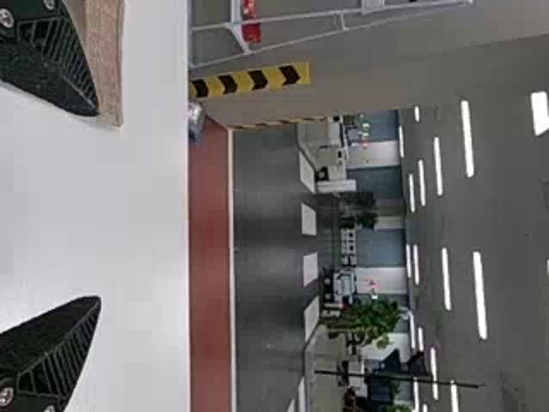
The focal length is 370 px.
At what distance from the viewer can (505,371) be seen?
4.854m

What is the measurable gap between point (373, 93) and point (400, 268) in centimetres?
866.0

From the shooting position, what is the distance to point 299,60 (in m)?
2.121

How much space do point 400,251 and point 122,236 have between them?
417.03 inches

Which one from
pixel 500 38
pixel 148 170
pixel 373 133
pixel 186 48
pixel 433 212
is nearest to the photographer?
pixel 148 170

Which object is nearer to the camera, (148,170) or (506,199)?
(148,170)

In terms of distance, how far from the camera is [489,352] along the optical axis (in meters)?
5.371

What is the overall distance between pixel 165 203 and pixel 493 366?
6119 millimetres

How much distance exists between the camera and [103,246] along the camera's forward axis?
35.6 cm

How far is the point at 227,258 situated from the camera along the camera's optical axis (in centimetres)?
305.5

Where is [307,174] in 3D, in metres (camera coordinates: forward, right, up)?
(7.569, 0.652, 0.638)

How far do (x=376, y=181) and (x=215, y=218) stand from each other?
848.7cm

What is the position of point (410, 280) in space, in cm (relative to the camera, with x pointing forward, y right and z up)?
(990.2, 349.3, -192.8)

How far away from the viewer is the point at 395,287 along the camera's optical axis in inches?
405.25

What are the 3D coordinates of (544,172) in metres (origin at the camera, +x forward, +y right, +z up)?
(3.650, 2.508, 0.313)

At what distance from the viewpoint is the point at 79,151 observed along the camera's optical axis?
0.329m

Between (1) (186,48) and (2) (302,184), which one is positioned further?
(2) (302,184)

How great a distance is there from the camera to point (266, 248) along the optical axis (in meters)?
4.224

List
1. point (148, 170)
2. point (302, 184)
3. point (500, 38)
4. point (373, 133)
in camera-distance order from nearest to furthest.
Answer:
point (148, 170) < point (500, 38) < point (302, 184) < point (373, 133)

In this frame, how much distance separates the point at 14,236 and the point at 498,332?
591.0 cm

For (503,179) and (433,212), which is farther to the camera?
(433,212)

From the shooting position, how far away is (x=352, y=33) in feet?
6.737

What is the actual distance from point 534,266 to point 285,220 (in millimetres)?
2862
